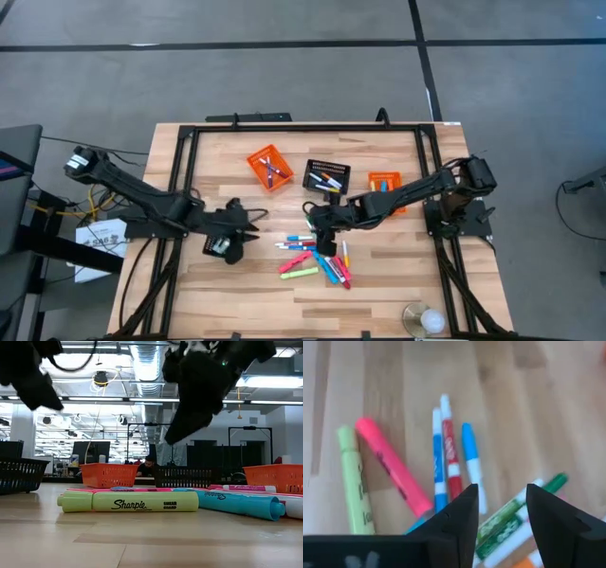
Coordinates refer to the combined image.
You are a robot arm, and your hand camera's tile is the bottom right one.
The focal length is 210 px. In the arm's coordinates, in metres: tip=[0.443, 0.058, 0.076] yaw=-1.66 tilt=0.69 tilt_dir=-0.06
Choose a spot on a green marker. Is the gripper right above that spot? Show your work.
Green marker: pixel (514, 509)
Spot straight below the gripper: (497, 506)
Error right in the image ≈ 0.015 m
Error up in the image ≈ -0.004 m
Image right, in the arm's axes = (cos(yaw), sin(yaw)) = (cos(-1.66), sin(-1.66)) = (-0.089, -0.996)
Image up, in the arm's axes = (-sin(yaw), cos(yaw)) = (0.996, -0.089)
Move = error right * image right + error up * image up = 0.015 * (-0.089, -0.996) + (-0.004) * (0.996, -0.089) = (-0.005, -0.015) m
Goal = tip + move = (0.443, 0.058) + (-0.005, -0.015) = (0.438, 0.043) m
Length of the move = sqrt((-0.005)^2 + (-0.015)^2) = 0.016 m
Lined up (within 0.02 m)? 0.016 < 0.02, so yes
